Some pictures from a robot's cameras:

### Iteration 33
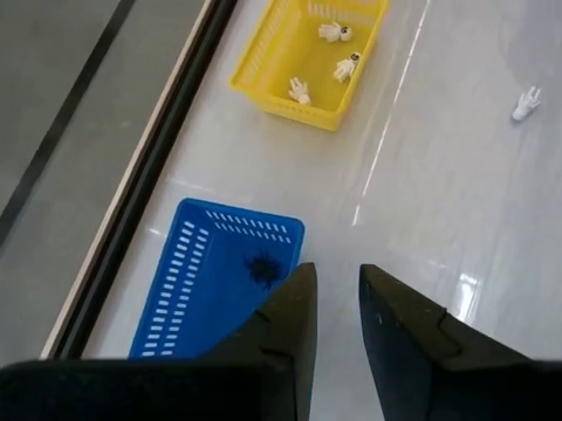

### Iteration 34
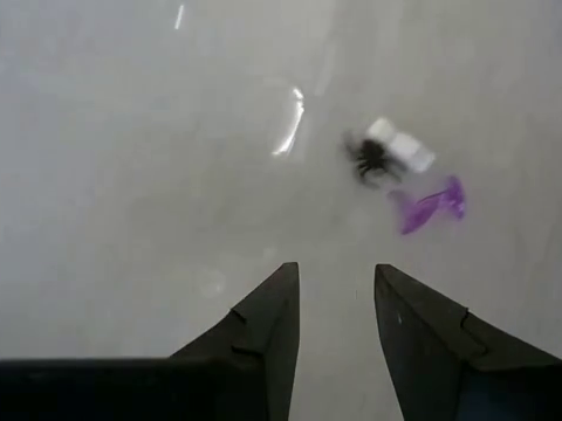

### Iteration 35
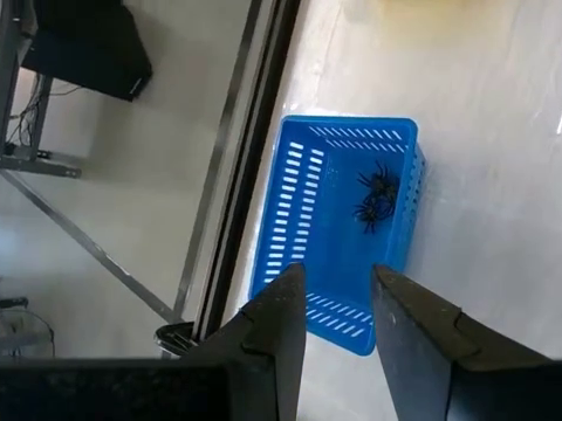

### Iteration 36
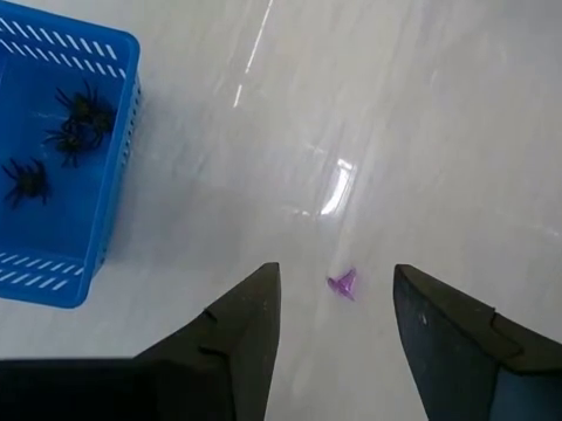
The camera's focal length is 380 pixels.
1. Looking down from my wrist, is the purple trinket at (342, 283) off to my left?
no
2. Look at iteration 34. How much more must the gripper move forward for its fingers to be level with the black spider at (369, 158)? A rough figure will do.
4 inches from the fingertips.
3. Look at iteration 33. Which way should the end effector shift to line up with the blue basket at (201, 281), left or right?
Hmm, left.
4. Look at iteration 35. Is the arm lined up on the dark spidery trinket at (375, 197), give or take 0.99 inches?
no
